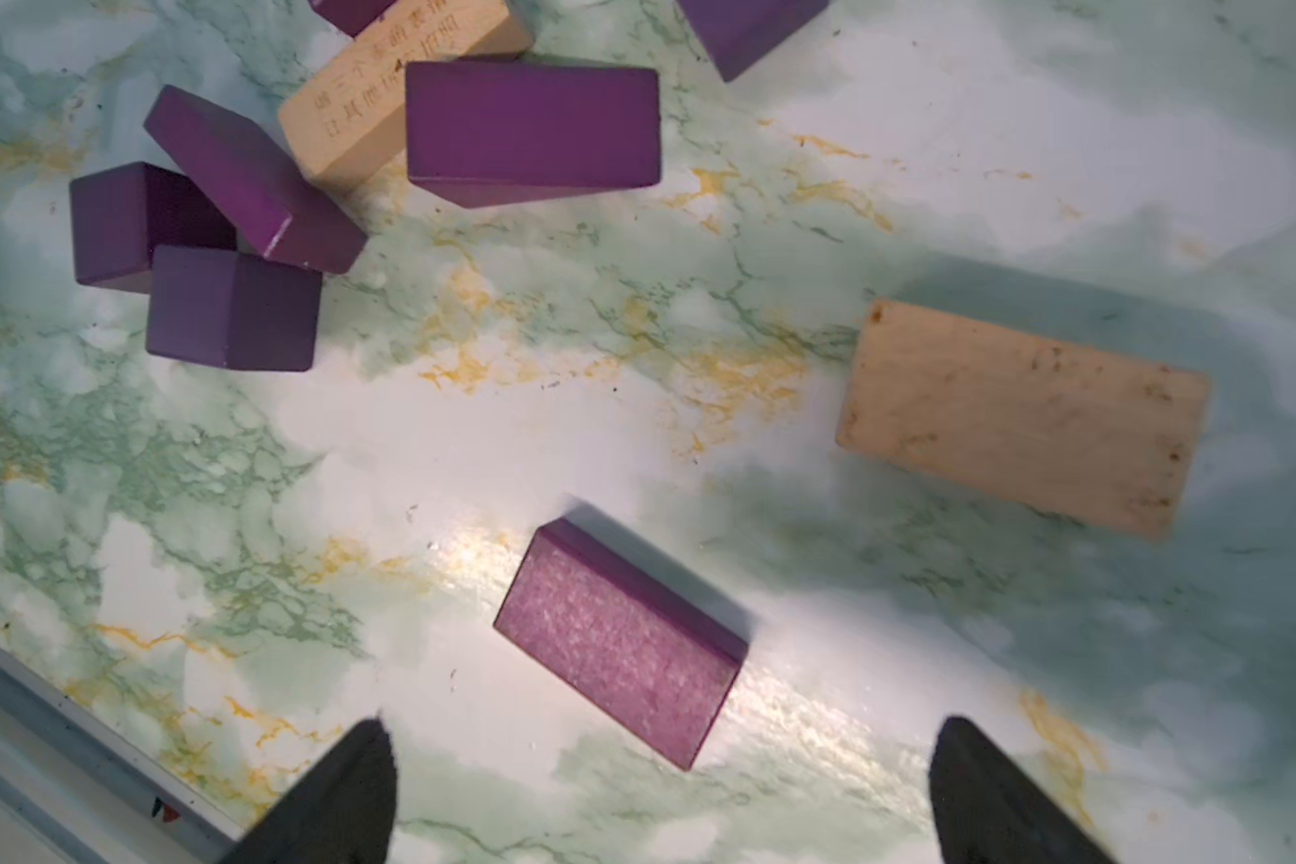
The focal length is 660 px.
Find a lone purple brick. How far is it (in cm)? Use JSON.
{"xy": [623, 640], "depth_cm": 16.1}
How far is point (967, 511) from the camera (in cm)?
15.4
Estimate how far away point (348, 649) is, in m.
0.20
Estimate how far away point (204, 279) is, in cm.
18.2
